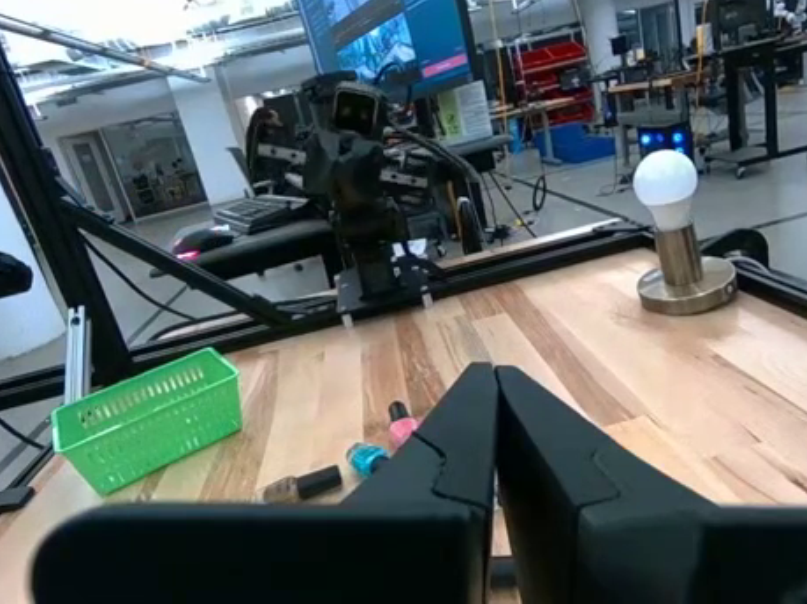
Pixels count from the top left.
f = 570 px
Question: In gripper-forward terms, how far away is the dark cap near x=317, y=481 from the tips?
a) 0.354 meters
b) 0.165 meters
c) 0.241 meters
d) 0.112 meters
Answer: c)

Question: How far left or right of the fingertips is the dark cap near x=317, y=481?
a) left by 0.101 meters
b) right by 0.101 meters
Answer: a)

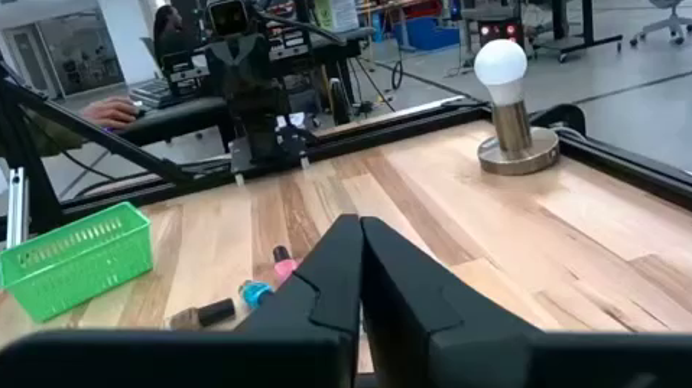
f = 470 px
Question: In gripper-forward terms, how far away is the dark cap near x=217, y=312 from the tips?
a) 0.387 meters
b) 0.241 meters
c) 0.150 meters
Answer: b)

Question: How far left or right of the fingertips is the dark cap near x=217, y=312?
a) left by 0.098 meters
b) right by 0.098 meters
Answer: a)

